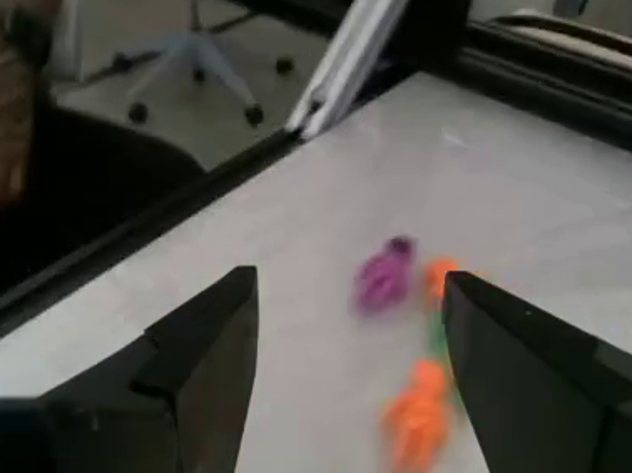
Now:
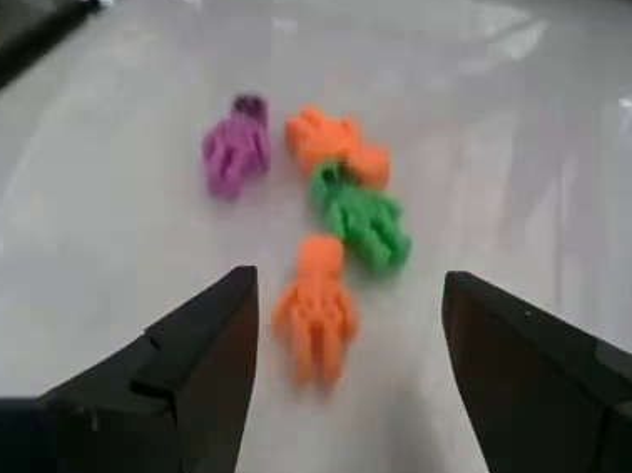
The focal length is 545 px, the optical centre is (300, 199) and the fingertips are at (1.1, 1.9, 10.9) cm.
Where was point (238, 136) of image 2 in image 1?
[389, 268]
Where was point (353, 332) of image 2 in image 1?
[445, 443]
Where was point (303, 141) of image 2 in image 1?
[433, 284]
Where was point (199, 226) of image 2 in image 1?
[340, 339]
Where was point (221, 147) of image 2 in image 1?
[372, 275]
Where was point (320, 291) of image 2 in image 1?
[424, 406]
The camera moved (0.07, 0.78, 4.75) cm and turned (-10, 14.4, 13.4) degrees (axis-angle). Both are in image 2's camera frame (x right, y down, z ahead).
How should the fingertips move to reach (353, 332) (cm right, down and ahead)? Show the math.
Match in image 1: (445, 443)
Lens distortion: too large to triangulate
Estimated depth ~ 13.1 cm
Right of the camera = (x - centre x) * depth / focal length = (353 - 300) * 13.1 / 545 = 1.3 cm
Down from the camera = (y - centre y) * depth / focal length = (332 - 199) * 13.1 / 545 = 3.2 cm
From the fingertips = (right, down, depth) - fingertips = (1.3, 3.2, 13.1) - (1.1, 1.9, 10.9) = (0.2, 1.3, 2.2) cm
Between the fingers? no
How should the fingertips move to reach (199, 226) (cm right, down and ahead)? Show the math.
Match in image 1: (340, 339)
Lens distortion: small
Corrected for the turn = (340, 339) rotated by (10, -14.4, -13.4) degrees = (224, 245)
Parallax in x = 224 - 199 = 25 px
Pixels from centre = 224 - 300 = -76 px
Depth = (focal length * move right - pixels from centre * move ahead) / parallax = (545 * 0.07 - (-76) * 4.75) / 25 = (38.15 - (-361)) / 25 = 399.15 / 25 = 16.0 cm
Right of the camera = (x - centre x) * depth / focal length = (199 - 300) * 16.0 / 545 = -3.0 cm
Down from the camera = (y - centre y) * depth / focal length = (226 - 199) * 16.0 / 545 = 0.8 cm
From the fingertips = (right, down, depth) - fingertips = (-3.0, 0.8, 16.0) - (1.1, 1.9, 10.9) = (-4.1, -1.1, 5.1) cm
Between the fingers? no
